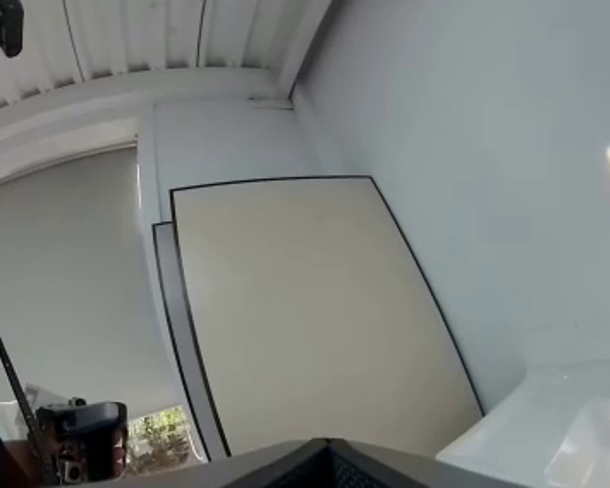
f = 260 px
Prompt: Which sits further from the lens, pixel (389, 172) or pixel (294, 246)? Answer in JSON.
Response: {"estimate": "pixel (389, 172)"}

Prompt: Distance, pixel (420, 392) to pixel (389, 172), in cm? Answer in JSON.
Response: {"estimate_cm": 98.0}

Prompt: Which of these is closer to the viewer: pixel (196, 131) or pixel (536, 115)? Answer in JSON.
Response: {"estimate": "pixel (536, 115)"}

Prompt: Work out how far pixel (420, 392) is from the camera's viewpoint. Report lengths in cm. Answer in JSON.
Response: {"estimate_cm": 74.8}

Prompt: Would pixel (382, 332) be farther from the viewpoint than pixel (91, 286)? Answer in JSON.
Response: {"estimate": false}

